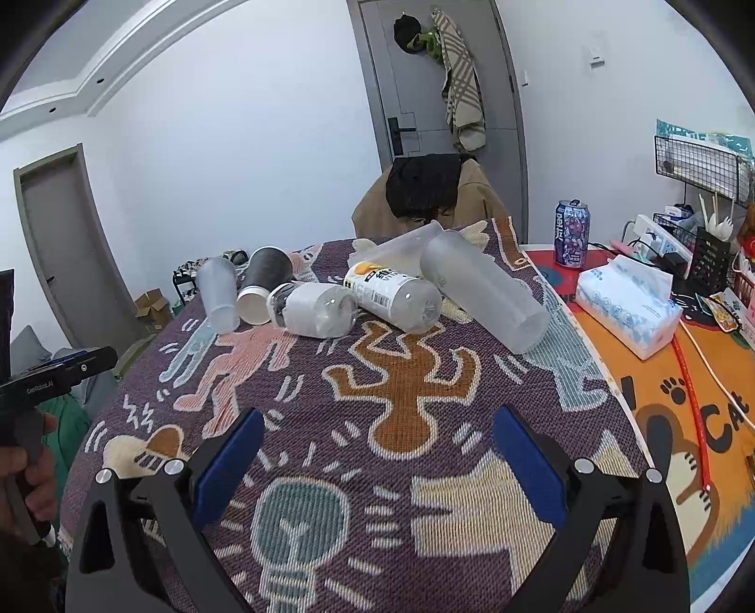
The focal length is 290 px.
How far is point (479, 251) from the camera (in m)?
0.346
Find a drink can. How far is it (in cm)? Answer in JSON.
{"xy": [572, 216], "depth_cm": 36.7}
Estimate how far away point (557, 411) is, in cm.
21.2
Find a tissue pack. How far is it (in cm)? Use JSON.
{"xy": [625, 294], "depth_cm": 24.7}
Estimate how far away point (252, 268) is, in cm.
44.5
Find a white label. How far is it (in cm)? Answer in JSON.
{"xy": [376, 284], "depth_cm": 34.4}
